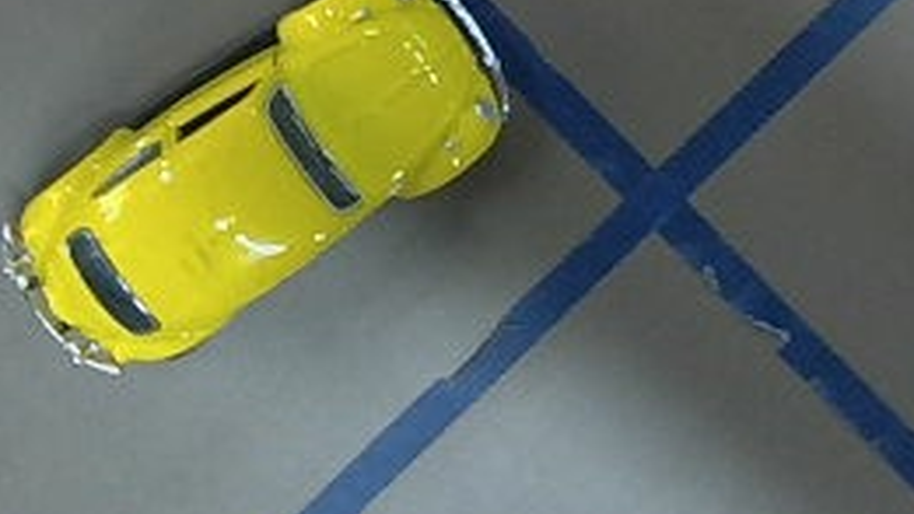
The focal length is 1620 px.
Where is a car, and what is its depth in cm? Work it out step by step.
Location: (369, 99)
Endpoints: (37, 313), (477, 27)
Size in the image = sqrt((477 - 37)^2 + (313 - 27)^2) = 525 px
Actual size ≈ 11.4 cm
Depth = focal length * actual size / size in the image = 1620 * 11.4 / 525 = 35.2 cm
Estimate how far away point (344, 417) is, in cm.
37.6
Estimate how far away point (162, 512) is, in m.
0.376
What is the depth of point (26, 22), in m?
0.354
